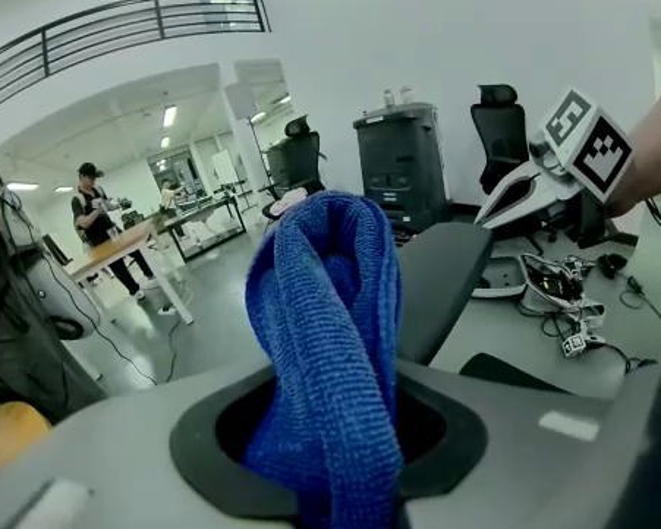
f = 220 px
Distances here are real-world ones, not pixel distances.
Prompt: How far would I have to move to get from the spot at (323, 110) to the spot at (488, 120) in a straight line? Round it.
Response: That's roughly 205 centimetres.

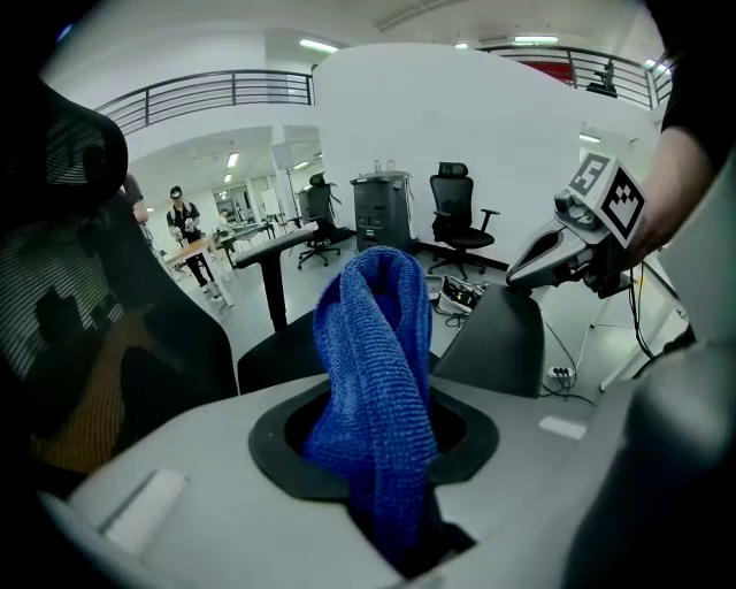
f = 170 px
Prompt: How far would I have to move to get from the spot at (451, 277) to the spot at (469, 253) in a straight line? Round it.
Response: That's roughly 82 centimetres.

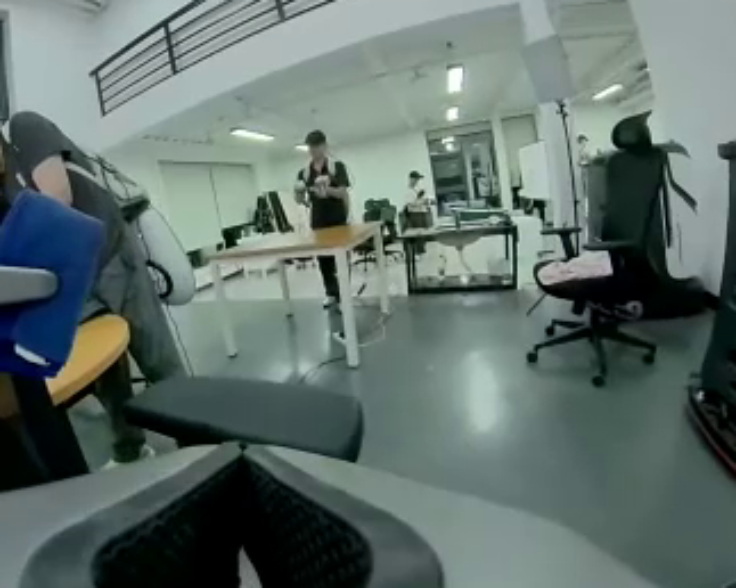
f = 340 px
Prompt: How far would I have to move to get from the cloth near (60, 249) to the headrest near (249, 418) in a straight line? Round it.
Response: That's roughly 21 centimetres.

